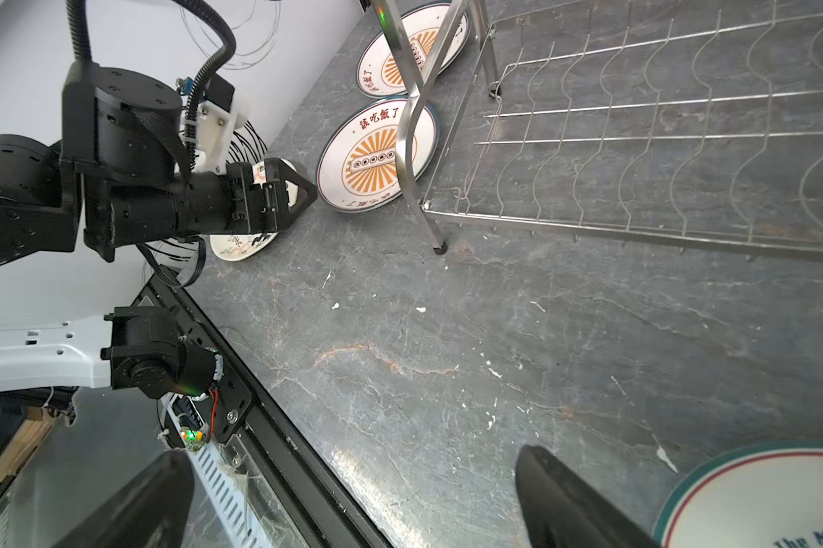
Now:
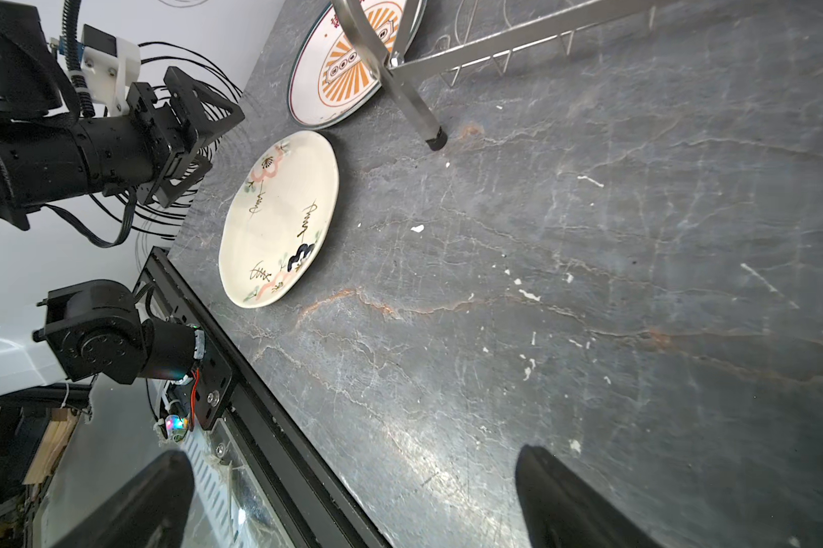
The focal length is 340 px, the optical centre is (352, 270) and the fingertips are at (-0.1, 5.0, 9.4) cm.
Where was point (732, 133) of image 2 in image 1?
[614, 298]
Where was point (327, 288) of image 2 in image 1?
[344, 339]
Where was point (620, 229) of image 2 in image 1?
[552, 341]
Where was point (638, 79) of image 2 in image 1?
[569, 248]
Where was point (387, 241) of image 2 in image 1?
[396, 313]
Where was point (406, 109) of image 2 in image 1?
[418, 216]
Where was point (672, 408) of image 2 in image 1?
[570, 455]
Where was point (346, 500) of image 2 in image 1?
[352, 506]
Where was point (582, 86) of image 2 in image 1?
[538, 241]
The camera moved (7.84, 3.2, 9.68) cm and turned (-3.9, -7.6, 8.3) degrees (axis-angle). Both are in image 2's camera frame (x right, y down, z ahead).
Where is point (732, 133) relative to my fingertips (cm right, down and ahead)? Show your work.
Match in image 1: (614, 298)
Lens distortion: small, but non-square pixels can throw off triangulation
Depth ≈ 17.0 cm
Right of the camera ≈ 19.1 cm
Down from the camera ≈ -6.5 cm
Offset = (right, down, depth) - fingertips = (19.1, -6.5, 17.0) - (-0.1, 5.0, 9.4) = (19.2, -11.5, 7.6) cm
Would the fingertips close on that exact spot? no
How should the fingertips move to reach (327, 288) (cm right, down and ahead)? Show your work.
Match in image 1: (344, 339)
Lens distortion: small
Corrected for the turn = (344, 339) rotated by (3.9, 7.6, -8.3) degrees = (397, 313)
Parallax in x = 397 - 327 = 70 px
Pixels from centre = 397 - 352 = 45 px
Depth = (focal length × move right - pixels from centre × move ahead) / parallax = (340 × 7.84 - 45 × 9.68) / 70 = (2665.6 - 435.6) / 70 = 2230 / 70 = 31.9 cm
Right of the camera ≈ -2.4 cm
Down from the camera ≈ 1.5 cm
Offset = (right, down, depth) - fingertips = (-2.4, 1.5, 31.9) - (-0.1, 5.0, 9.4) = (-2.3, -3.5, 22.5) cm
Would the fingertips close on that exact spot? no
